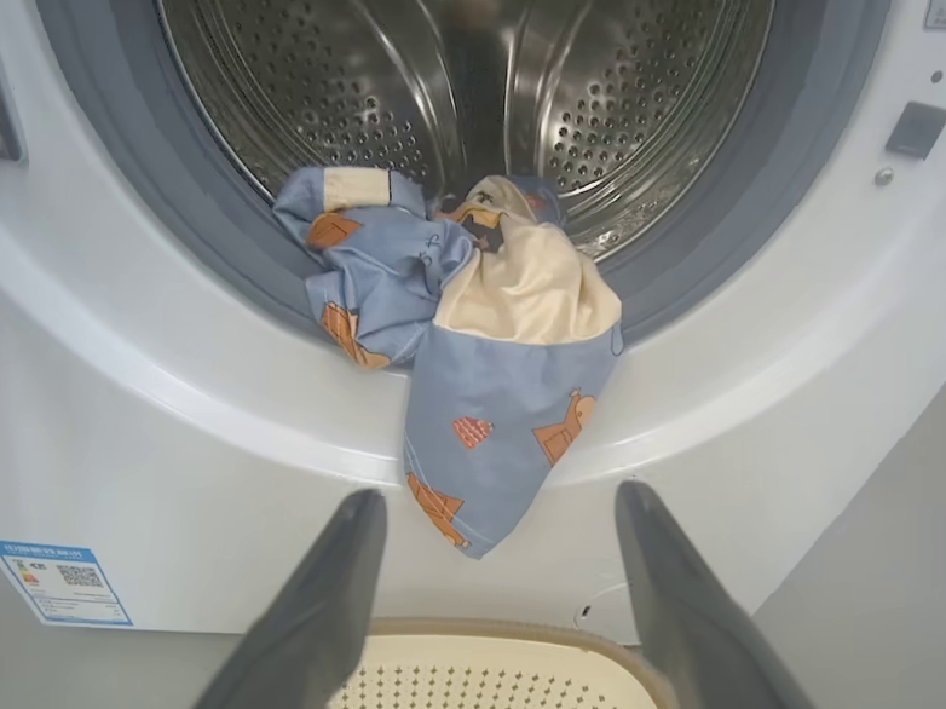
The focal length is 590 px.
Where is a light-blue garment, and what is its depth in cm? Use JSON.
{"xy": [502, 395], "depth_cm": 30.6}
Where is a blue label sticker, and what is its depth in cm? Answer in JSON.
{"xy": [57, 570], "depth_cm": 40.8}
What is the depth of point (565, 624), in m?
0.501
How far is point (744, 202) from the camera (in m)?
0.280
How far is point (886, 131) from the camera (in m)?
0.262
